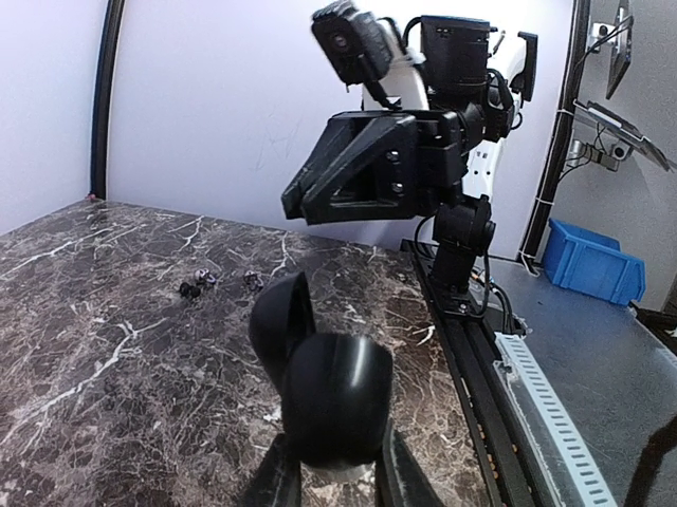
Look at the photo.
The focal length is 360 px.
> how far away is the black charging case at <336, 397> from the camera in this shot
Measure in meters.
Roughly 0.066 m.
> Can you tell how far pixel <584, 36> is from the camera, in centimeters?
Depth: 53.7 cm.
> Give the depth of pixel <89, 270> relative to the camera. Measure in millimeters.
411 mm, roughly.
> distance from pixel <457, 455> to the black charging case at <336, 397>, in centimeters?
The distance is about 25.3 cm.
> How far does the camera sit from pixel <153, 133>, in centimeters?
I'd say 71.0 cm.
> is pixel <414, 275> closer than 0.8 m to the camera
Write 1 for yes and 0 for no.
1
